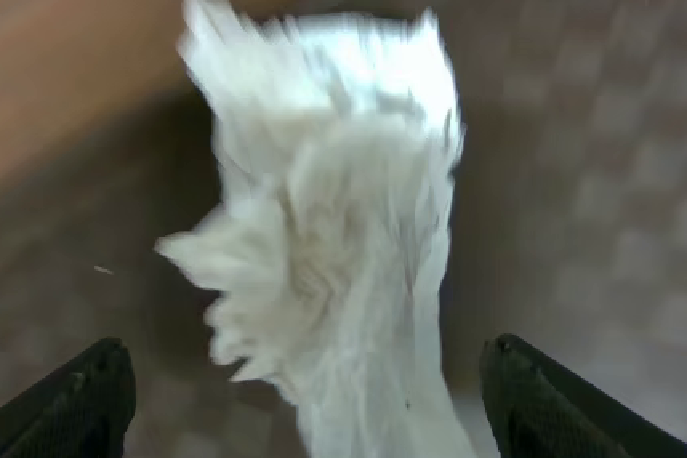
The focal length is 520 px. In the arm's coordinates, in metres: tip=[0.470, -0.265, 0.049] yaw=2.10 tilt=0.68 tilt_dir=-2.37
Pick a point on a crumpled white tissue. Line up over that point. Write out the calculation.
Crumpled white tissue: pixel (332, 237)
Going straight down, the gripper lands at: (323, 346)
Error right in the picture ≈ 0.002 m
Error up in the picture ≈ 0.025 m
Picture right, in the arm's axes = (cos(yaw), sin(yaw)) = (cos(2.10), sin(2.10)) = (-0.505, 0.863)
Picture up, in the arm's axes = (-sin(yaw), cos(yaw)) = (-0.863, -0.505)
Move = error right · picture right + error up · picture up = 0.002 · (-0.505, 0.863) + 0.025 · (-0.863, -0.505) = (-0.023, -0.011) m
Goal = tip + move = (0.470, -0.265) + (-0.023, -0.011) = (0.447, -0.276) m
Distance to move = √((-0.023)² + (-0.011)²) = 0.025 m
Lined up before moving (within 0.02 m)? 0.025 ≥ 0.02, so no
